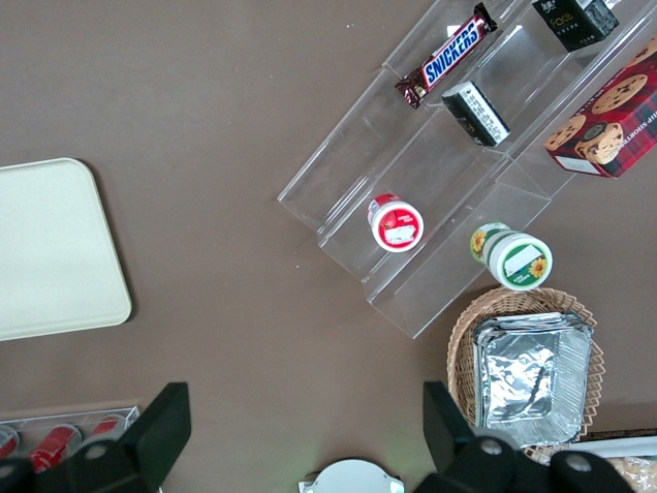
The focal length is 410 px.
Prompt: Tell me the distance between the camera and the spot at pixel (489, 332). (Unit: centimetres)
Response: 58.4

Prompt: Tell me the distance between the camera and the spot at pixel (143, 273). (Unit: centimetres)
Response: 61.6

Prompt: Tell me the distance between the camera and the spot at pixel (277, 370). (Unit: centimetres)
Response: 66.7

Prompt: Tell me the distance between the camera and the spot at pixel (205, 99). (Unit: centimetres)
Response: 54.4

Prompt: Tell me the distance between the camera and the spot at pixel (176, 237). (Unit: centimetres)
Response: 60.0

Prompt: Tell me the distance between the camera and the spot at pixel (444, 278). (Unit: centimetres)
Response: 54.7

Prompt: At what distance from the camera does the spot at pixel (189, 165) appear (centimetres)?
Response: 56.9

Prompt: What's the 3D distance the spot at pixel (205, 99) to the spot at pixel (444, 278) (centimetres)?
Response: 39.7

